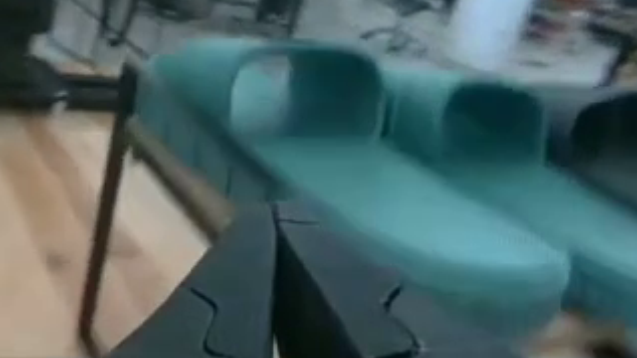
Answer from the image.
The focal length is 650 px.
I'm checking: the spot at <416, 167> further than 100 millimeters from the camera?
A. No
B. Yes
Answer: B.
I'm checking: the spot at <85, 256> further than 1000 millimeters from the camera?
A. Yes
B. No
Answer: B.
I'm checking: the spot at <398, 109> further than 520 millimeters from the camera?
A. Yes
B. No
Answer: B.
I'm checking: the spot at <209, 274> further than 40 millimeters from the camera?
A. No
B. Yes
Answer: B.
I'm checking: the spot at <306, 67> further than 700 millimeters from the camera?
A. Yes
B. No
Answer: B.
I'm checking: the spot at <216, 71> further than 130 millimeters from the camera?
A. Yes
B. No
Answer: A.
